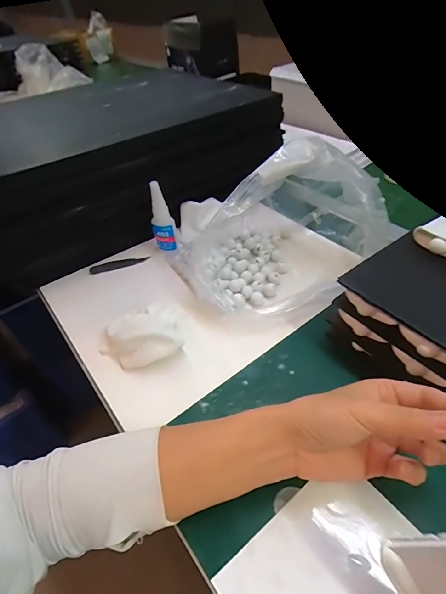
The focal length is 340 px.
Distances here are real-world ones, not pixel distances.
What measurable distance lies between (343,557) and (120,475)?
0.564 ft

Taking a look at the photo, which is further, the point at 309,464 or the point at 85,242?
the point at 85,242

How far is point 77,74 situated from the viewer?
3.434ft

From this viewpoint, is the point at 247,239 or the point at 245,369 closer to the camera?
the point at 245,369

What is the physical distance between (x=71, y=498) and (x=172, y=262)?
0.32 meters

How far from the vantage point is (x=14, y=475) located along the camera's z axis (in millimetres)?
254

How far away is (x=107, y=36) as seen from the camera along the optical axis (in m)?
1.99

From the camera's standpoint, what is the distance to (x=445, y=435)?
0.682ft

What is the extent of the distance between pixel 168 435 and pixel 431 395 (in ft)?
0.65

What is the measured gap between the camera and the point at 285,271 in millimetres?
471

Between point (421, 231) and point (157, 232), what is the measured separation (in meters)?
0.34

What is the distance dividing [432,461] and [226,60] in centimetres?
133.5

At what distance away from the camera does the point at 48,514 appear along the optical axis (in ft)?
0.80

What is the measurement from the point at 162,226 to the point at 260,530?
0.39m

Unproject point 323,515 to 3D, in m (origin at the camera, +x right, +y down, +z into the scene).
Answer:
(0.078, 0.168, 0.261)

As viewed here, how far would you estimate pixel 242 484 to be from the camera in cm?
25.2

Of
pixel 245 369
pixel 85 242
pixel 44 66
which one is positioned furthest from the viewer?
pixel 44 66

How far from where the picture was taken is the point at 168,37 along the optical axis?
3.965 feet

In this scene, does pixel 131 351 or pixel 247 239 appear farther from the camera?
pixel 247 239

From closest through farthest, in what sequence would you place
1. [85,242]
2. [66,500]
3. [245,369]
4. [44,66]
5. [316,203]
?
[66,500] → [245,369] → [85,242] → [316,203] → [44,66]

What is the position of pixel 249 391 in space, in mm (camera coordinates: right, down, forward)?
(27, 97, 347)

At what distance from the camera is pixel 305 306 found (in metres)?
0.41

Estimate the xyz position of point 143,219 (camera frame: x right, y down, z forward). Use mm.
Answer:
(-120, -117, 514)
